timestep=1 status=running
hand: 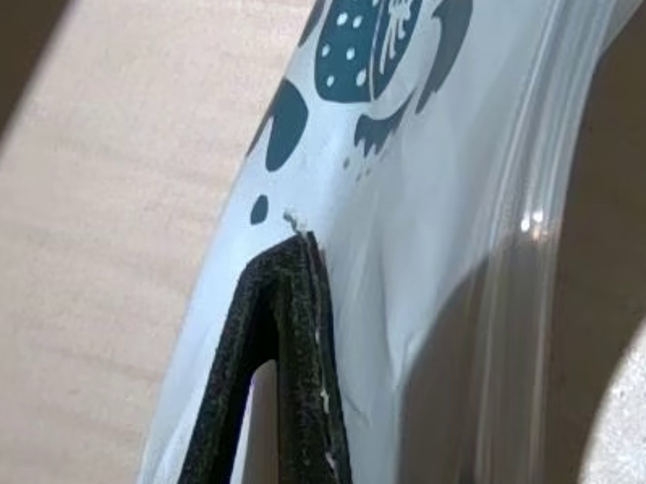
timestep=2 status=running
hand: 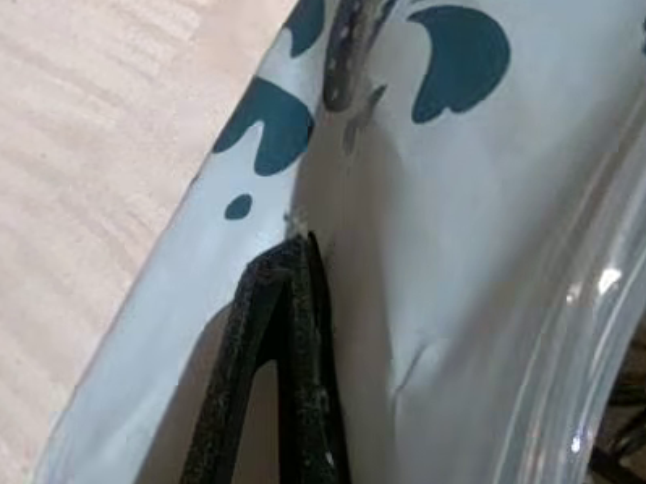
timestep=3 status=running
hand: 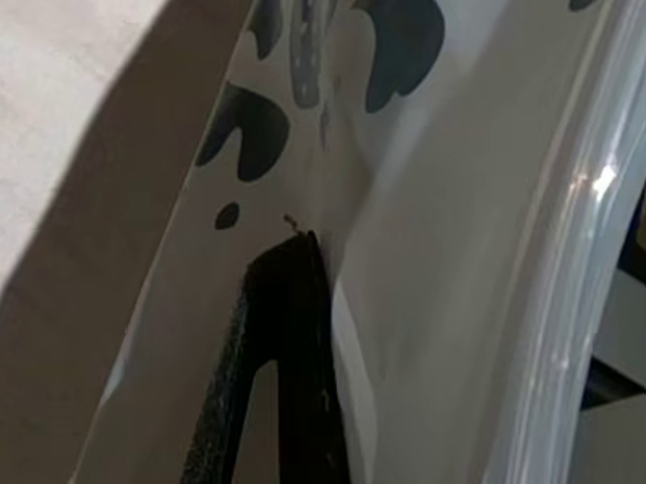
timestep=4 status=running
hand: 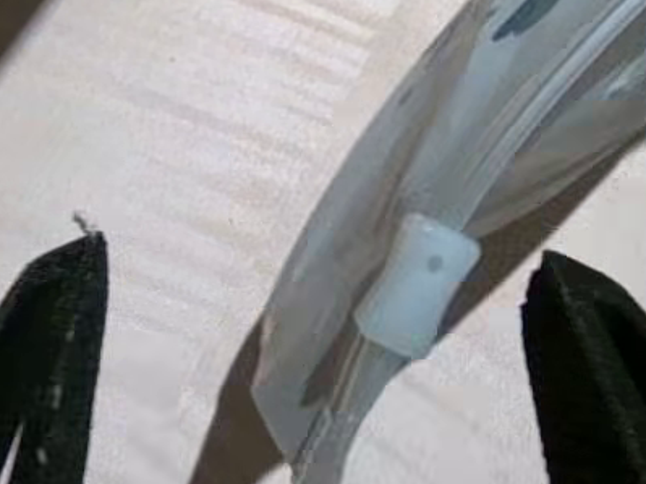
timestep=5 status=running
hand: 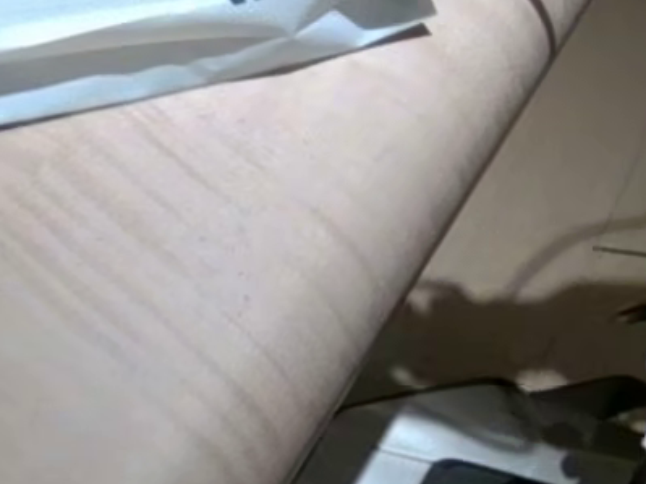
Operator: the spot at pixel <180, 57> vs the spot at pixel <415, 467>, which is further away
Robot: The spot at pixel <415, 467>.
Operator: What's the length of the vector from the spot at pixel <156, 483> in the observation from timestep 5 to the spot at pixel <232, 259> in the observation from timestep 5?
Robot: 3.4 in.
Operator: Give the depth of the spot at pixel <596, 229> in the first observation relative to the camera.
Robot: 8.7 in.
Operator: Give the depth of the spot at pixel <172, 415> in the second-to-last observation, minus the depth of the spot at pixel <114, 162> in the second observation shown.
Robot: -1.8 in.
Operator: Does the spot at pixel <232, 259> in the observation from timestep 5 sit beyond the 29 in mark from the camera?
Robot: No.
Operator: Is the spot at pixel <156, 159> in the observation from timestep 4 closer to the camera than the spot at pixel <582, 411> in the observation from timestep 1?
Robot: No.
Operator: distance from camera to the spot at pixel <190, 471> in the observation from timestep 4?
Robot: 8.9 in.
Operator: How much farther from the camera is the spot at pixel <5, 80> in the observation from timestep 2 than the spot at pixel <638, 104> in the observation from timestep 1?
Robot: 1.8 in.
